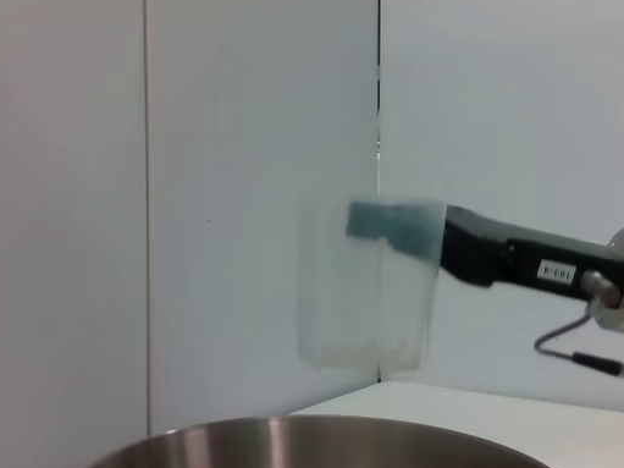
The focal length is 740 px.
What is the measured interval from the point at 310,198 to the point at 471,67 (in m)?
0.26

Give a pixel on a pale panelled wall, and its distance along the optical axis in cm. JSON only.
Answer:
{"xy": [137, 191], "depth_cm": 62.8}

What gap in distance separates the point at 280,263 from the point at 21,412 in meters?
0.33

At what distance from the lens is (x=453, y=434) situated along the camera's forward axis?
15.74 inches

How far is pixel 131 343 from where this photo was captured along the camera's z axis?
24.50 inches

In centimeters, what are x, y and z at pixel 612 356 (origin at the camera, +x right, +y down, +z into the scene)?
(32.0, 13.1, 81.9)

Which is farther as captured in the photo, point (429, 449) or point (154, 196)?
point (154, 196)

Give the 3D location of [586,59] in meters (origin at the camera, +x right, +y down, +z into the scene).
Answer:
(0.296, -0.189, 0.831)

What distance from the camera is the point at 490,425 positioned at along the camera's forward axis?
760mm

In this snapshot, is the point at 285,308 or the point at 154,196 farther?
the point at 285,308

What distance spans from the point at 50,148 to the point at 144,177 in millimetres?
97

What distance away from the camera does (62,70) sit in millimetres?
567

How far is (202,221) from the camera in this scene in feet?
2.28

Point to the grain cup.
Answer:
(368, 282)

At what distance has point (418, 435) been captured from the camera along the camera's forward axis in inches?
16.18

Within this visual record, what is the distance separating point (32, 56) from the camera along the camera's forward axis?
54.5cm

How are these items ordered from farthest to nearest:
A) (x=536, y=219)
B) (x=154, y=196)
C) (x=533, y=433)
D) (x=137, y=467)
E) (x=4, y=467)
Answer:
1. (x=536, y=219)
2. (x=533, y=433)
3. (x=154, y=196)
4. (x=4, y=467)
5. (x=137, y=467)

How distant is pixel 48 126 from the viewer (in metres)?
0.56

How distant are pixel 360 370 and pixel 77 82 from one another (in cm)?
51.6
